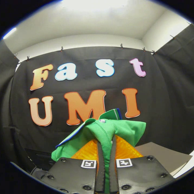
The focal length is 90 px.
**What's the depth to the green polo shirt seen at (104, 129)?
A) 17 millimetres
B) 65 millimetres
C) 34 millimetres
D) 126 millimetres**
D

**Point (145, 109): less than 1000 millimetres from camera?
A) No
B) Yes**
B

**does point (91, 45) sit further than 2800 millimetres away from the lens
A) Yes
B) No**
B

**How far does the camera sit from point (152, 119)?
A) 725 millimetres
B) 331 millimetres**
A

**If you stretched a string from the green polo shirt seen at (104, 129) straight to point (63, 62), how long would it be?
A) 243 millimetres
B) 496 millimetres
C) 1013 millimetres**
C

